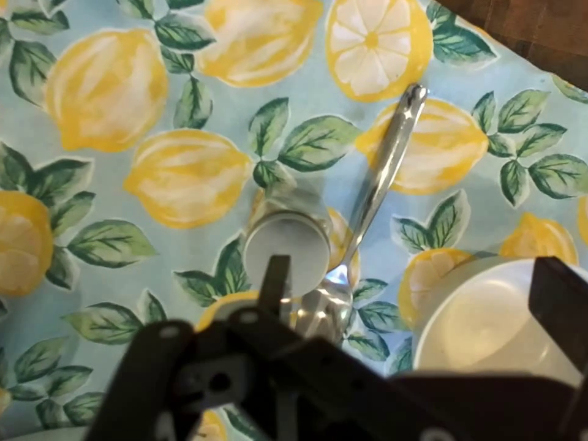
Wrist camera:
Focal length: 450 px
What depth does the camera see the spoon located at (376, 184) at?
(A) 311 millimetres
(B) 461 millimetres
=> (A) 311 millimetres
farther from camera: the spot at (465, 158) than the spot at (584, 359)?
(A) No
(B) Yes
=> (B) Yes
Need depth of the spot at (90, 405) from the camera.
(A) 47 millimetres
(B) 347 millimetres
(C) 178 millimetres
(D) 91 millimetres
=> (B) 347 millimetres
